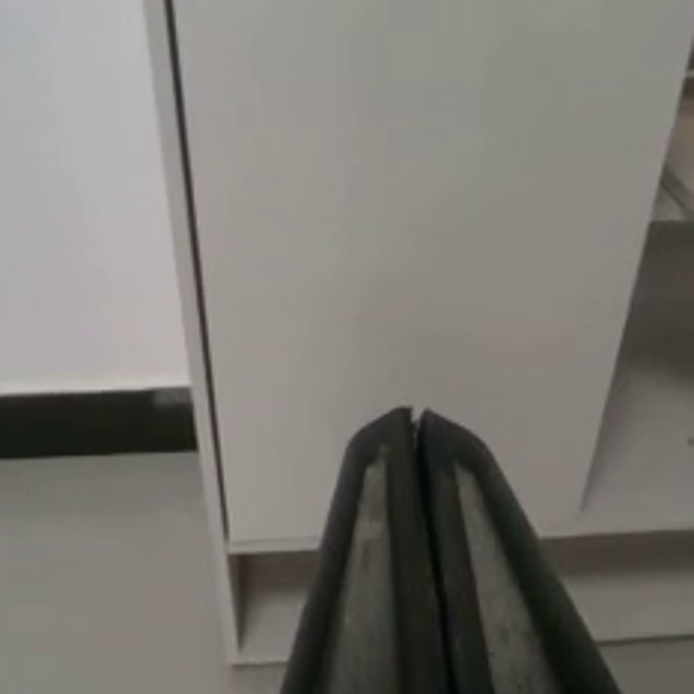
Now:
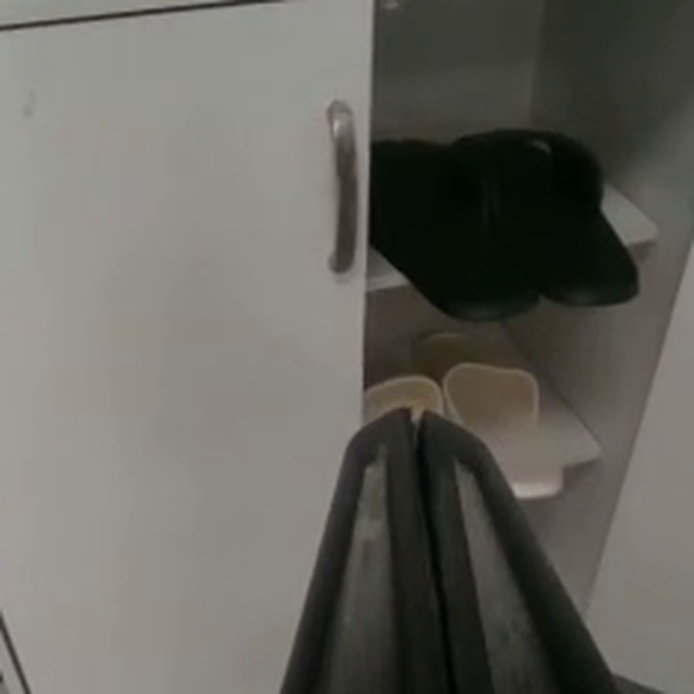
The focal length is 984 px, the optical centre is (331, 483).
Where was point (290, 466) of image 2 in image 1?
[600, 10]
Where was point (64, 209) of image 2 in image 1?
out of view
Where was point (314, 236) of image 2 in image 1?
out of view
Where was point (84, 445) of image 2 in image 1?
out of view
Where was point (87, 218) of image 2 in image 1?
out of view
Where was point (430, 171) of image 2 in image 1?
out of view
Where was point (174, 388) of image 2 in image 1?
out of view
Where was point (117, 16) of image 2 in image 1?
out of view
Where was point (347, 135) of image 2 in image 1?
out of view
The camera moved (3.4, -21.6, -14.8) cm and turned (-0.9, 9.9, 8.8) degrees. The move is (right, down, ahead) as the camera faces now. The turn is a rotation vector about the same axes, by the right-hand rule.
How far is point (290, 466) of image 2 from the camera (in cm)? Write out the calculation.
Match in image 1: (600, 10)
Lens distortion: small
With the camera's turn undone = (600, 10) rotated by (0.9, -9.9, -8.8) degrees = (351, -19)
Disparity in y = -19 - 466 = -485 px
Pixels from centre = -19 - 483 = -502 px
Depth = (focal length · move down - pixels from centre · move ahead) / disparity = (984 · (-21.6) - (-502) · (-14.8)) / (-485) = (-21254.4 - 7429.6) / (-485) = -28684 / (-485) = 59.1 cm
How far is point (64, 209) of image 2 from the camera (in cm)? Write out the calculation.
Match in image 1: out of view, so can't triangulate
Estimated depth ≈ 43.6 cm
